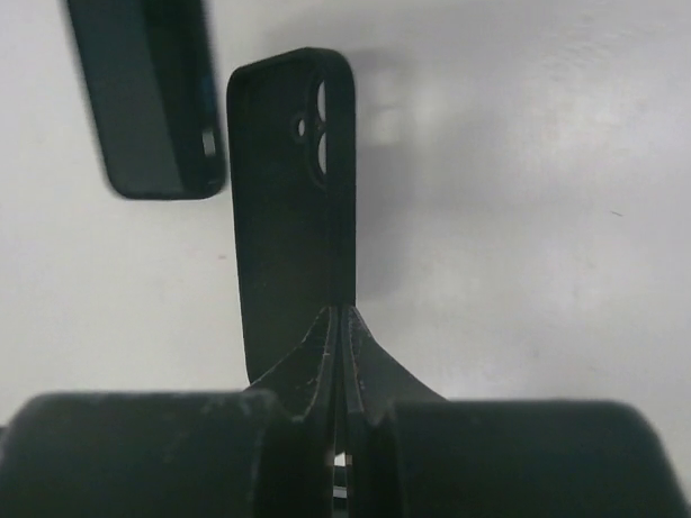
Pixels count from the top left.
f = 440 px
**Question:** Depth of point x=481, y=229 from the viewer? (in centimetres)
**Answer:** 21.2

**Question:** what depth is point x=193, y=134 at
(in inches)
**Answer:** 8.8

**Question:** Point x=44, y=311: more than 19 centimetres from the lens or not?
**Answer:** yes

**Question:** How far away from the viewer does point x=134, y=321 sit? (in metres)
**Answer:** 0.290

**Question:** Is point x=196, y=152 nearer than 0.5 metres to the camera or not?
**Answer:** yes

